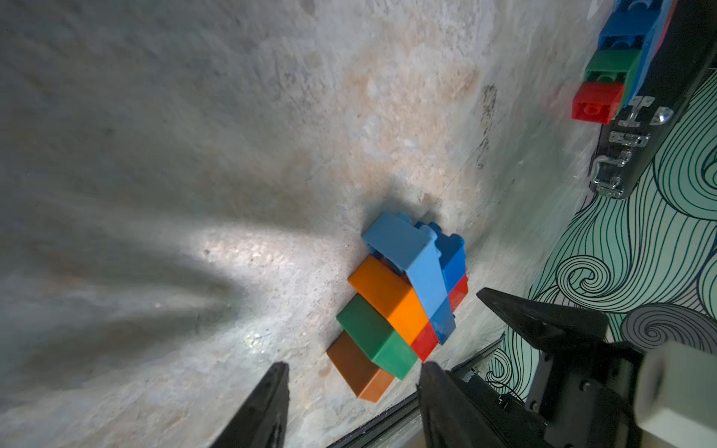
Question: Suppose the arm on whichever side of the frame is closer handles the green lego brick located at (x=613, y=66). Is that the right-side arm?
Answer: yes

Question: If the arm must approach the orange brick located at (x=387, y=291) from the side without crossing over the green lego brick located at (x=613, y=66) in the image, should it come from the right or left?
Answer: left

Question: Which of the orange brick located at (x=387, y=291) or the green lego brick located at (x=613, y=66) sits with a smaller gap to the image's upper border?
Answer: the green lego brick

